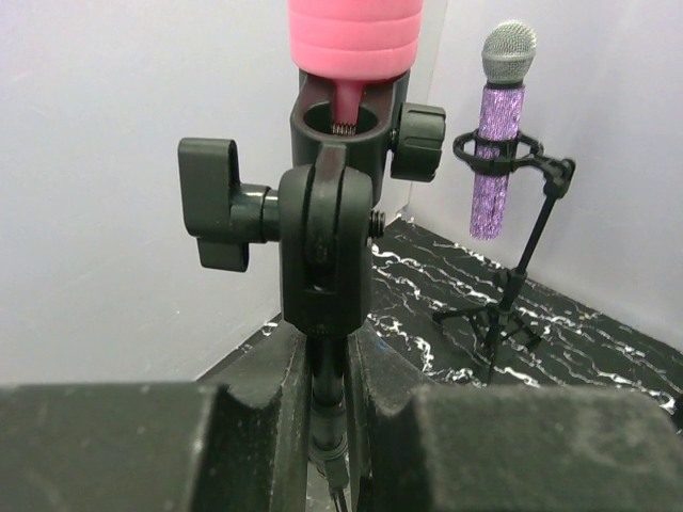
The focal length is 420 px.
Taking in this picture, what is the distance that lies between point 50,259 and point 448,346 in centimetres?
51.2

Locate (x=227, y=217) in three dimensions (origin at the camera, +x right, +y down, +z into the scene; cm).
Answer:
(-1.9, -0.8, 7.5)

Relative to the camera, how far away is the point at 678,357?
620 millimetres

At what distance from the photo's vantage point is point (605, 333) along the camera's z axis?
64.9 cm

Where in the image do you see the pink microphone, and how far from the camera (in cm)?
(355, 36), 8.8 cm

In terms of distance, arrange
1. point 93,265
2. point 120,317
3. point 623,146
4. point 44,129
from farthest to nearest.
point 623,146, point 120,317, point 93,265, point 44,129

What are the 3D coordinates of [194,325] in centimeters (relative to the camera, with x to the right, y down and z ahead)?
(-17.6, 8.4, 52.7)

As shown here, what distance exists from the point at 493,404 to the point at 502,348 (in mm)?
650

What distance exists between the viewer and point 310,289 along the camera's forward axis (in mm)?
80

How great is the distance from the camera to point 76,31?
0.980 ft

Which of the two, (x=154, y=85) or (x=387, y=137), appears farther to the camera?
(x=154, y=85)

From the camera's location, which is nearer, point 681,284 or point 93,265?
point 93,265

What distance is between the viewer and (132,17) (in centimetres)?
32.3

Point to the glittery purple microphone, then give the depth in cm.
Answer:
(499,113), 43.1 cm

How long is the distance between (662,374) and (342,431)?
677 mm

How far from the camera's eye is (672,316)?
2.080 feet

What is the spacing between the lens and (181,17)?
35.4 centimetres

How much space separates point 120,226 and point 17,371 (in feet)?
0.516

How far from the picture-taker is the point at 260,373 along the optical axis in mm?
83
